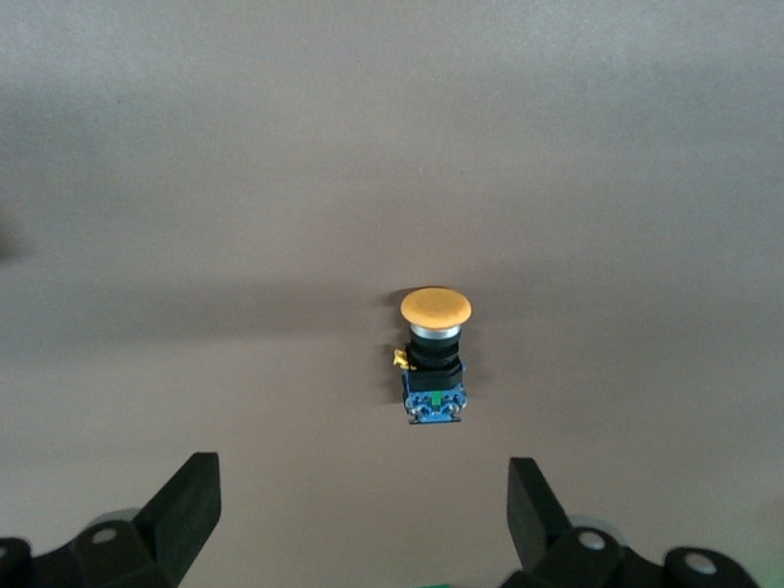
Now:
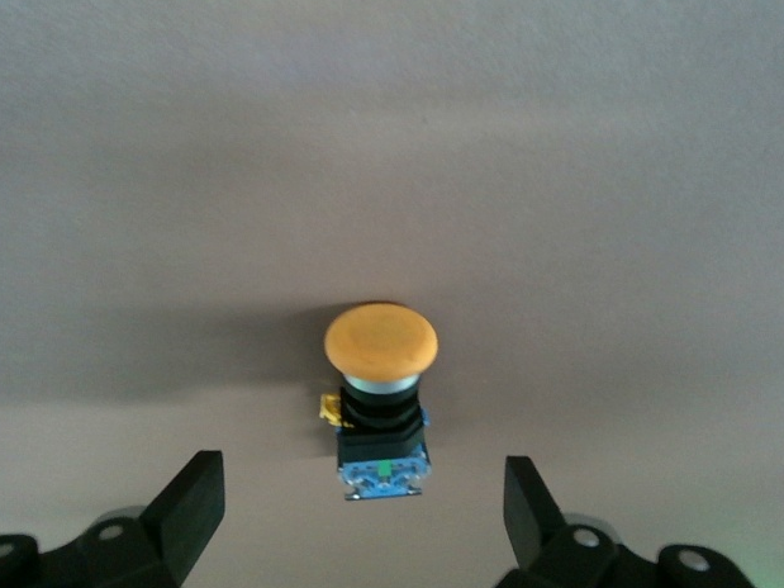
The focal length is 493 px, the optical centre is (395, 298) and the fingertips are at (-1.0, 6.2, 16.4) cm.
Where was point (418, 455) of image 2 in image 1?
[459, 389]
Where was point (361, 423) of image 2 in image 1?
[421, 364]
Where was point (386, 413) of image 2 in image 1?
[438, 355]
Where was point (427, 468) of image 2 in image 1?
[465, 399]
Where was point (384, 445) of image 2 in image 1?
[436, 380]
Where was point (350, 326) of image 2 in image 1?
[416, 298]
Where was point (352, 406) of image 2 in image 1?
[415, 350]
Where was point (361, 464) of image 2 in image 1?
[421, 394]
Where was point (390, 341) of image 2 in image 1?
[442, 305]
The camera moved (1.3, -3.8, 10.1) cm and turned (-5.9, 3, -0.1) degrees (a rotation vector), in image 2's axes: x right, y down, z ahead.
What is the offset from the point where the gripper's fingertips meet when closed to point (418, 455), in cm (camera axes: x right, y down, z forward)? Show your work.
Same point in image 1: (459, 389)
Lens distortion: small
With the camera's turn undone = (459, 389) rotated by (5.9, -3, 0.1) degrees = (432, 337)
Parallax in y = 337 - 455 = -118 px
Pixels from centre = 337 - 298 = 39 px
Depth = (focal length * move down - pixels from centre * move ahead) / parallax = (493 * (-3.8) - 39 * 10.1) / (-118) = (-1873.4 - 393.9) / (-118) = -2267.3 / (-118) = 19.2 cm
Right of the camera = (x - centre x) * depth / focal length = (418 - 395) * 19.2 / 493 = 0.9 cm
Down from the camera = (y - centre y) * depth / focal length = (455 - 298) * 19.2 / 493 = 6.1 cm
Offset = (right, down, depth) - fingertips = (0.9, 6.1, 19.2) - (-1.0, 6.2, 16.4) = (1.9, -0.1, 2.8) cm
Between the fingers? no
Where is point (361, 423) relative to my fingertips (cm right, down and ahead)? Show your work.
Same point in image 1: (421, 364)
Lens distortion: small
With the camera's turn undone = (421, 364) rotated by (5.9, -3, 0.1) degrees = (395, 313)
Parallax in y = 313 - 423 = -110 px
Pixels from centre = 313 - 298 = 15 px
Depth = (focal length * move down - pixels from centre * move ahead) / parallax = (493 * (-3.8) - 15 * 10.1) / (-110) = (-1873.4 - 151.5) / (-110) = -2024.9 / (-110) = 18.4 cm
Right of the camera = (x - centre x) * depth / focal length = (361 - 395) * 18.4 / 493 = -1.3 cm
Down from the camera = (y - centre y) * depth / focal length = (423 - 298) * 18.4 / 493 = 4.7 cm
Offset = (right, down, depth) - fingertips = (-1.3, 4.7, 18.4) - (-1.0, 6.2, 16.4) = (-0.3, -1.5, 2.0) cm
Between the fingers? no
